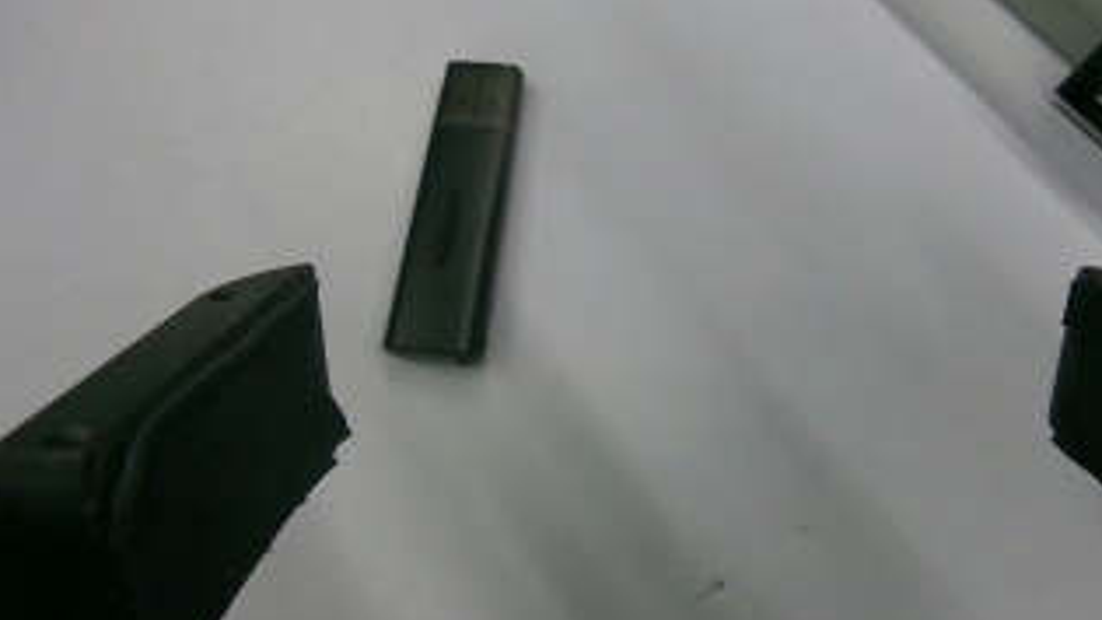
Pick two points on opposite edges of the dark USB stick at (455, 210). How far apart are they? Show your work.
Physical size ≈ 1.7 cm
Edge pixels: (416, 205), (502, 218)
Size in the image = √((502 - 416)² + (218 - 205)²) = 87 px
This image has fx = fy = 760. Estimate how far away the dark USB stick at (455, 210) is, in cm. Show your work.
Depth = focal length · physical size / size in the image = 760 · 1.7 / 87 = 14.9 cm
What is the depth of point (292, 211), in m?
0.15
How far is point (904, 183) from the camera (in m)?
0.15
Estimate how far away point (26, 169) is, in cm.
15.7
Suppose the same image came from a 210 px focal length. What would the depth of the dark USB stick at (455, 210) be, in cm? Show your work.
Depth = focal length · physical size / size in the image = 210 · 1.7 / 87 = 4.1 cm
